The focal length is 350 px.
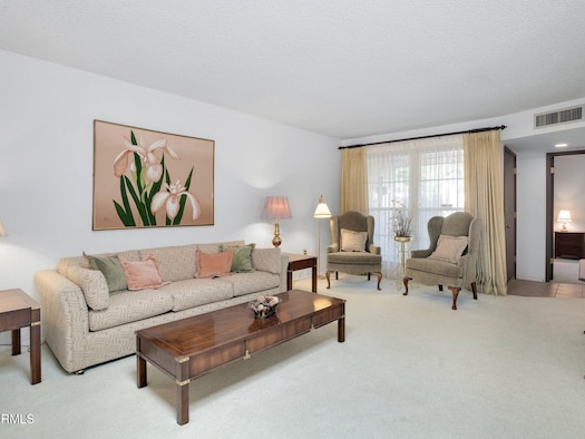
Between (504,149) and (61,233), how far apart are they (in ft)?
18.6

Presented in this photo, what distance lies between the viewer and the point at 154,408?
7.05 ft

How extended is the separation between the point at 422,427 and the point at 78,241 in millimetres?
3284

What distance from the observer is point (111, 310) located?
2788mm

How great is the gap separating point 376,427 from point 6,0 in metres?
3.40

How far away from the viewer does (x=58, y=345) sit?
272 centimetres

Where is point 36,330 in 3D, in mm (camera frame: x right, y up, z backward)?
(-1720, -747, -2485)

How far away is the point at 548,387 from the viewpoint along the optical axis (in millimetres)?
2236

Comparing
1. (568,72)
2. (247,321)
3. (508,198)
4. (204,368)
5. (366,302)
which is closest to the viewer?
(204,368)

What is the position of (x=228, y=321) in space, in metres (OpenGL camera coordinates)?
(-0.46, -0.75, -2.61)

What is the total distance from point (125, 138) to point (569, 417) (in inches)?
166

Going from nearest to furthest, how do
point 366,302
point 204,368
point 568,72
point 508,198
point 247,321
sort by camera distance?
1. point 204,368
2. point 247,321
3. point 568,72
4. point 366,302
5. point 508,198

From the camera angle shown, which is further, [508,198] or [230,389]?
[508,198]

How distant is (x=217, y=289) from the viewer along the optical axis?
11.4ft

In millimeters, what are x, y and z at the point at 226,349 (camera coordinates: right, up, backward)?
(-402, -804, -2200)

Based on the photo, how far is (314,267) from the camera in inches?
187

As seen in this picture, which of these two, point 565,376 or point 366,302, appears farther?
point 366,302

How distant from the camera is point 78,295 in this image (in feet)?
8.64

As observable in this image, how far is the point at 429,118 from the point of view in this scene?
4.86 m

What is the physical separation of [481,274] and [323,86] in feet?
11.4

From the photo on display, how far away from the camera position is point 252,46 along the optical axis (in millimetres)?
2804

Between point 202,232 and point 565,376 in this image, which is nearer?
point 565,376

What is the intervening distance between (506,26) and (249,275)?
127 inches
